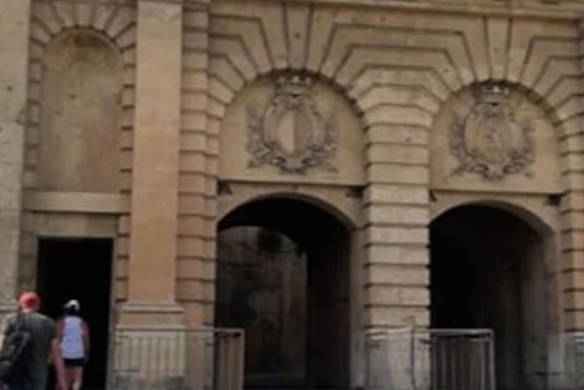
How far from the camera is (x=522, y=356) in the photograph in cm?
2437

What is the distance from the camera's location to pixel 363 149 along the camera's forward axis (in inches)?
881

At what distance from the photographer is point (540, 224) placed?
23133mm

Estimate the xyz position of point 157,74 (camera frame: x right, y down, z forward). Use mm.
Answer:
(-2469, -2206, 20741)

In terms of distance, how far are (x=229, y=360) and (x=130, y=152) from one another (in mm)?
4233

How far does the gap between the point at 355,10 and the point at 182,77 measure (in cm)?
387

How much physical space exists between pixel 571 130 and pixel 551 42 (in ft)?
6.26

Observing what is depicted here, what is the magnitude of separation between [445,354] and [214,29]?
7.80 m

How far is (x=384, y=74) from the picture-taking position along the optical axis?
2243 cm

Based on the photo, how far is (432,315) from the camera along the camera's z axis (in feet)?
93.6

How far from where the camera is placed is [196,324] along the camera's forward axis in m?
20.7

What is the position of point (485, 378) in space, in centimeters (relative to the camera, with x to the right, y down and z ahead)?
(363, 344, 2093)

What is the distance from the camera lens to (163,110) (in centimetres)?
2069

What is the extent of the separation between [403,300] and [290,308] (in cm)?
1716

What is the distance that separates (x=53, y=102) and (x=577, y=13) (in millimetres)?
10738

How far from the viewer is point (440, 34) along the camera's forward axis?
22.8 metres

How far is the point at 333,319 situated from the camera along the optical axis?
2465 centimetres

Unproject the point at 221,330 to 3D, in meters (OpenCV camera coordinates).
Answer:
(-1.30, 2.48, 20.69)
